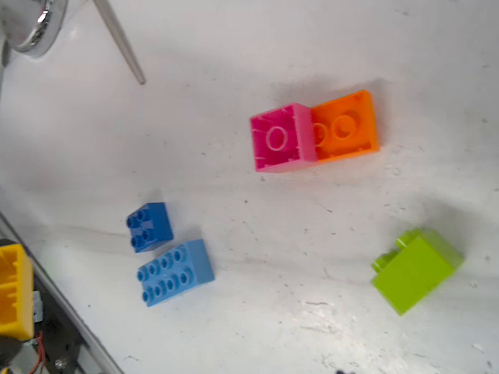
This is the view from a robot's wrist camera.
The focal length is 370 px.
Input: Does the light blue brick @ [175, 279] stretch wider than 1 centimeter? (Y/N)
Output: Y.
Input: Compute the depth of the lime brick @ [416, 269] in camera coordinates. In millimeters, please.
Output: 166 millimeters.
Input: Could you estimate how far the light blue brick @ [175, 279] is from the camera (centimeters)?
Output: 28.2 centimeters.
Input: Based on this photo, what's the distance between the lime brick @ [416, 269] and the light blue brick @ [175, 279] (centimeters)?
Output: 17.0 centimeters.
